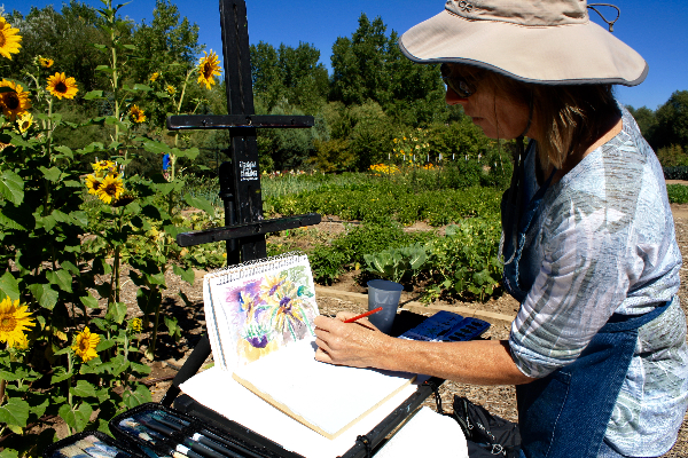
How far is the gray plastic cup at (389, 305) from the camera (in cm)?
171.1
